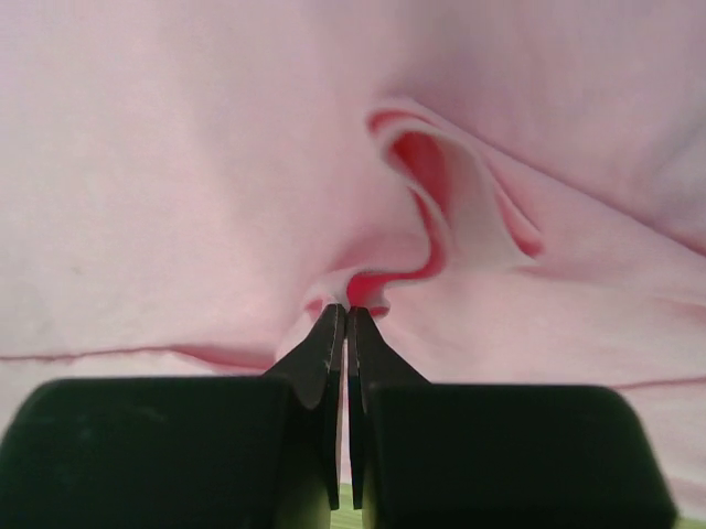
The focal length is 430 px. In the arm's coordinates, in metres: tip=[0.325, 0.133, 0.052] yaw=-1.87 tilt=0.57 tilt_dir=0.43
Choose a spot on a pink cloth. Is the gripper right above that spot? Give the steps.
Pink cloth: at (224, 168)
Going straight down, the gripper lands at: (381, 273)
Error right in the image ≈ -0.075 m
Error up in the image ≈ 0.034 m
Image right, in the arm's axes = (cos(yaw), sin(yaw)) = (cos(-1.87), sin(-1.87)) = (-0.295, -0.956)
Image up, in the arm's axes = (-sin(yaw), cos(yaw)) = (0.956, -0.295)
Move = error right × image right + error up × image up = -0.075 × (-0.295, -0.956) + 0.034 × (0.956, -0.295) = (0.055, 0.062) m
Goal = tip + move = (0.325, 0.133) + (0.055, 0.062) = (0.380, 0.195) m
Length of the move = √(0.055² + 0.062²) = 0.083 m
Lined up (within 0.02 m)? 0.083 ≥ 0.02, so no
